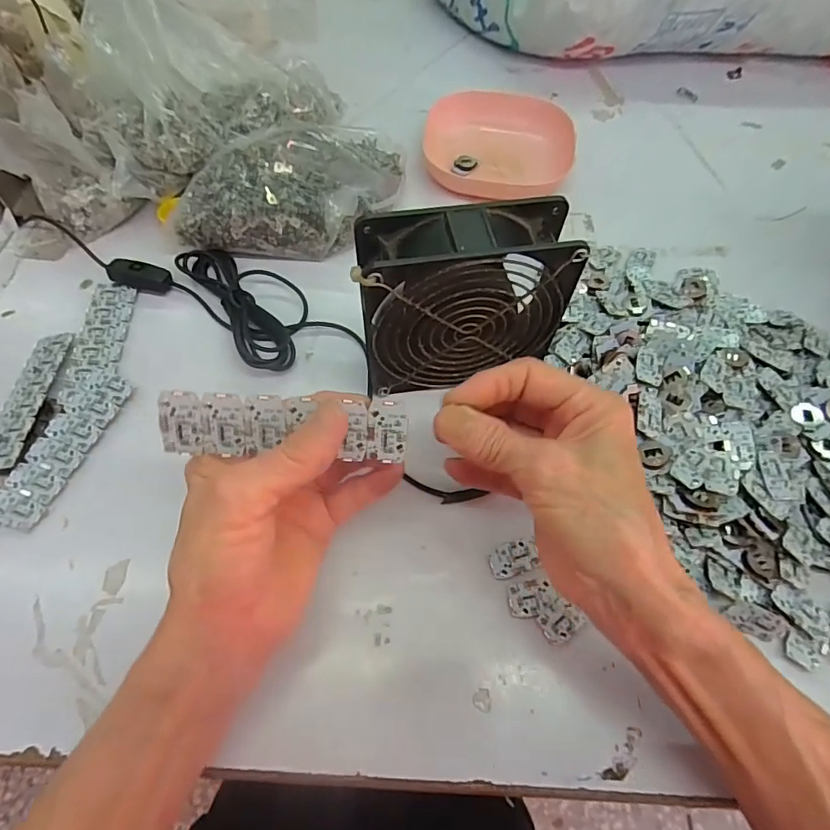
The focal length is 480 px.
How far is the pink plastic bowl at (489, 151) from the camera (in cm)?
44.0
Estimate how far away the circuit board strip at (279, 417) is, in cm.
21.4
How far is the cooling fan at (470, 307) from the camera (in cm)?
29.5
